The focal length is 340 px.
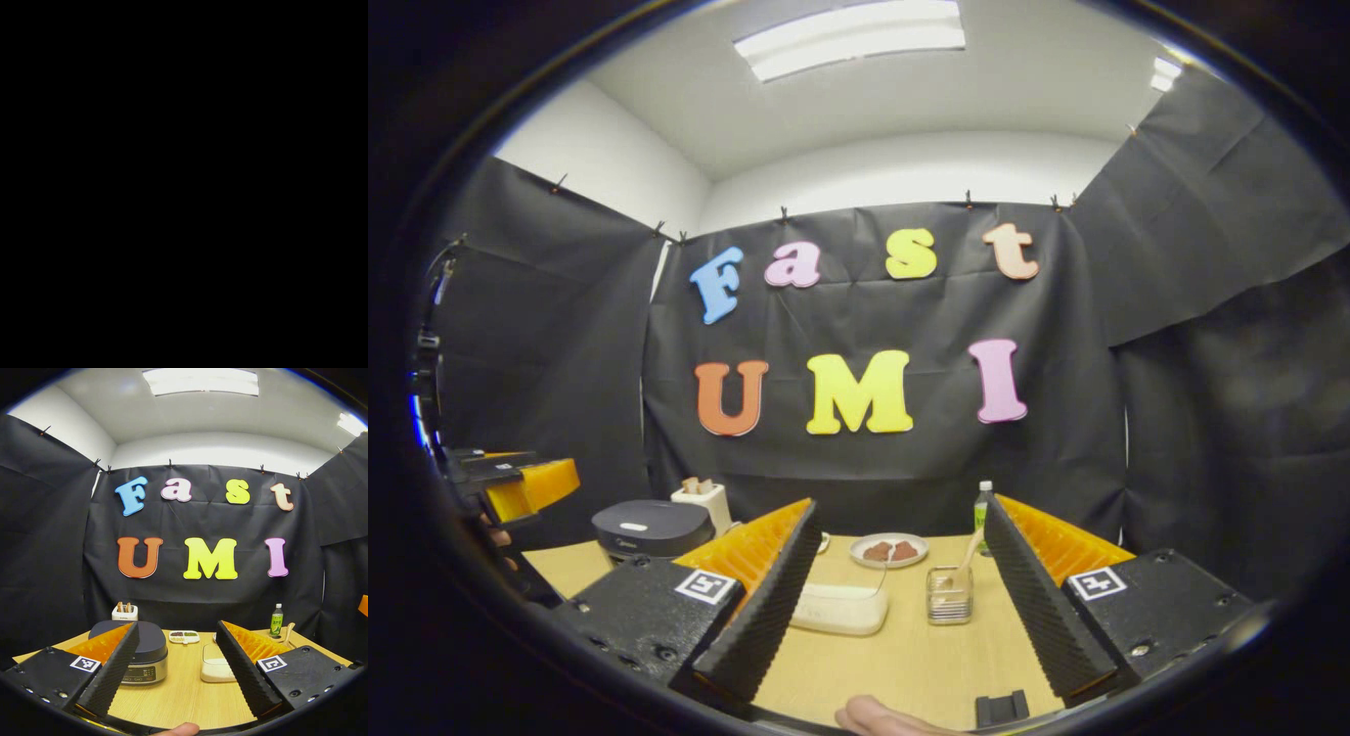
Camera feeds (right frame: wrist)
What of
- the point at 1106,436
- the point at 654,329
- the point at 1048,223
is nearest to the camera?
the point at 1106,436

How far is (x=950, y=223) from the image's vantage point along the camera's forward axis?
121.2 cm

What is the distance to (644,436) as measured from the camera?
1.156 meters

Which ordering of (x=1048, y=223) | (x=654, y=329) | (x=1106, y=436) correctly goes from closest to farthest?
(x=1106, y=436), (x=1048, y=223), (x=654, y=329)

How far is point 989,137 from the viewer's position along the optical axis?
5.461 ft

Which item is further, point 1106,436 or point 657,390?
point 657,390

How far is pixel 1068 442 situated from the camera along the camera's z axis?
92.4 centimetres

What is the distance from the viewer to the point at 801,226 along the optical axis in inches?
52.19

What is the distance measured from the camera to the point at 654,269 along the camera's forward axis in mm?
1311

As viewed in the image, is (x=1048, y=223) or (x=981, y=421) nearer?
(x=981, y=421)

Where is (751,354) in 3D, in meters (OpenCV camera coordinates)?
(-0.418, -0.061, 1.225)

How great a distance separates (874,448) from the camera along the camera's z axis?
1064mm

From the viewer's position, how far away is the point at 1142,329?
0.761 meters

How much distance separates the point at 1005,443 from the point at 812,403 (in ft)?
2.236

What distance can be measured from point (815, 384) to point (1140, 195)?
1384mm

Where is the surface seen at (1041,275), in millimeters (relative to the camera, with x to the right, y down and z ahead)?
(677, -402, 1066)

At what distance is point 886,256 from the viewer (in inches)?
48.05

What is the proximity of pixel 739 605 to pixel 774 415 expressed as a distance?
1.121 meters

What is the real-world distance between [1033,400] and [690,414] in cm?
128.5

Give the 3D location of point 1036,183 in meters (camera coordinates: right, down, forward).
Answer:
(1.032, -1.289, 1.479)

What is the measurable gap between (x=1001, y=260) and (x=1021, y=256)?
0.098 m

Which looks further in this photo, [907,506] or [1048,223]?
[1048,223]

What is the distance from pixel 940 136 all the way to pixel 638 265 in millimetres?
2208
